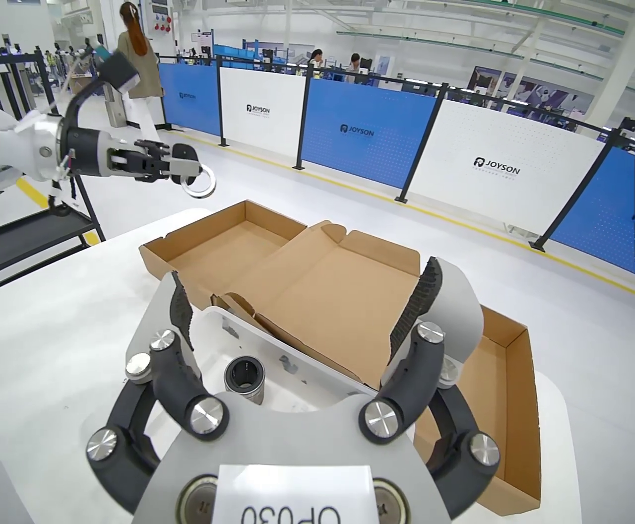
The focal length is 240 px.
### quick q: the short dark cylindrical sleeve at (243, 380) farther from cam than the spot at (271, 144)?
no

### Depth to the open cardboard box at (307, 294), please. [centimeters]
45.8

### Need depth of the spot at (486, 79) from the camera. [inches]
127.6

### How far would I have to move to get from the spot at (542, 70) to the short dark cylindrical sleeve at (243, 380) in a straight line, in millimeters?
5086

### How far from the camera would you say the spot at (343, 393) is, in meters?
0.306

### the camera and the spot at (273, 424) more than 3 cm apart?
yes

